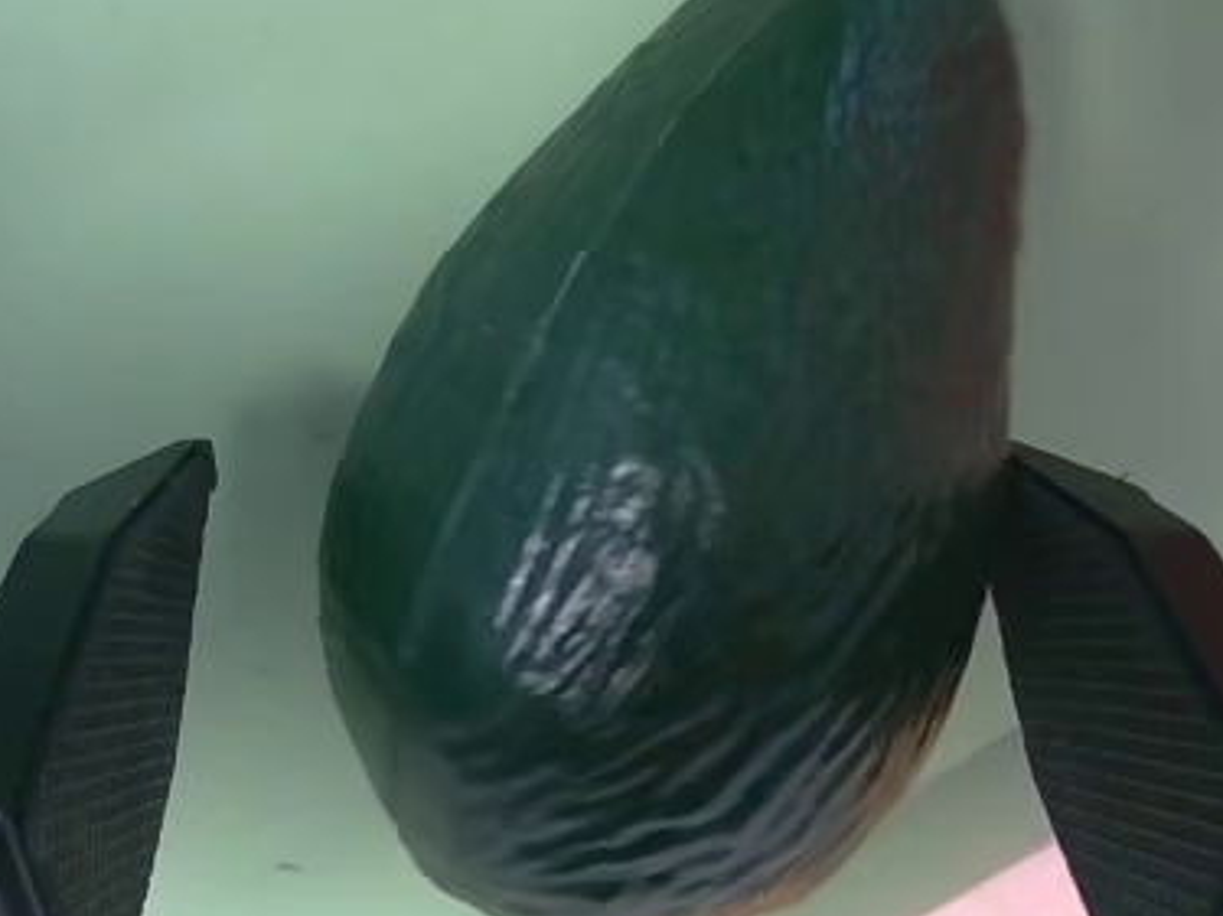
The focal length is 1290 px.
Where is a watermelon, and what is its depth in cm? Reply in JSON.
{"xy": [673, 471], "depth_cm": 9.8}
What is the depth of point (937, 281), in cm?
10.7
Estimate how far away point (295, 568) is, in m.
0.144
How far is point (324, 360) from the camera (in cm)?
13.7
